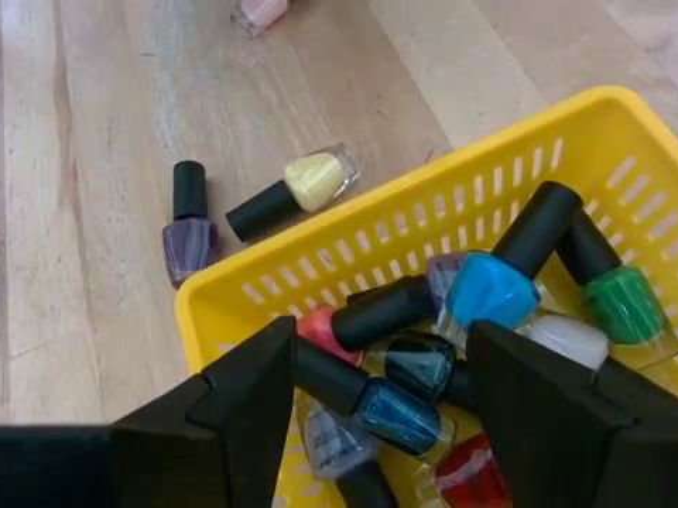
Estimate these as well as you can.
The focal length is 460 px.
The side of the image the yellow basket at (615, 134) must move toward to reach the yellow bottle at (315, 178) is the left.
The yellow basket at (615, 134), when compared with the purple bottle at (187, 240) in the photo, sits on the right.
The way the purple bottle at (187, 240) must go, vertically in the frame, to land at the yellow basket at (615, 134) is up.
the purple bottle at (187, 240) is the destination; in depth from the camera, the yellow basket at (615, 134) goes farther
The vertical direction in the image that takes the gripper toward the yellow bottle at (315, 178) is up.
